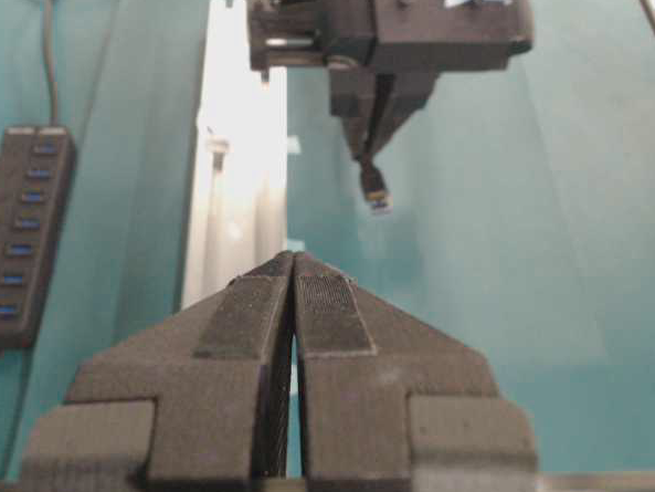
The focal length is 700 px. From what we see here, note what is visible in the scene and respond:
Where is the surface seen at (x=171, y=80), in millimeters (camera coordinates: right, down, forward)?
(-121, -129, 542)

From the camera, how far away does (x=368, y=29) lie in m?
0.303

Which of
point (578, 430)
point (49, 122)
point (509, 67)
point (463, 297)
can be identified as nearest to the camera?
point (578, 430)

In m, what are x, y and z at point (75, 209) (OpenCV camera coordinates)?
(-0.167, -0.024, 0.462)

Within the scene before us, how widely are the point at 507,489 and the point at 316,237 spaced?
397mm

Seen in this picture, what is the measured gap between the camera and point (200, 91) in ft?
1.762

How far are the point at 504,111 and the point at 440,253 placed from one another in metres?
0.151

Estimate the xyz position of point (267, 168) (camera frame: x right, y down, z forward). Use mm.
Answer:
(-41, -53, 482)

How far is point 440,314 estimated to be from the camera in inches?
17.04

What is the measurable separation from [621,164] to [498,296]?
16.0 centimetres

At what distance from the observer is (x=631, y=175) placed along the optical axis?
513 mm

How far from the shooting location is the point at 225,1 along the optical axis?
0.567 meters

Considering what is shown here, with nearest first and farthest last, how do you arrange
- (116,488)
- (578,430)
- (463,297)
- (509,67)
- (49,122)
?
(116,488) → (578,430) → (463,297) → (49,122) → (509,67)

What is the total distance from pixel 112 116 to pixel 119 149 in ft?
0.114

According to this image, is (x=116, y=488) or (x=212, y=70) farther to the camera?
(x=212, y=70)

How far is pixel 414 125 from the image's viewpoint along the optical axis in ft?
1.733

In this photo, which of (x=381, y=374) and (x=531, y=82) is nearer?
(x=381, y=374)

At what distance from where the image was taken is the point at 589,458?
38.6cm

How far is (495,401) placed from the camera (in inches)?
2.90

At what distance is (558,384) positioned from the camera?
410mm

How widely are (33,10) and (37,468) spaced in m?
0.601

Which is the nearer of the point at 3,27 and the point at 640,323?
the point at 640,323

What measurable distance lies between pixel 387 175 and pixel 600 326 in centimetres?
17.1
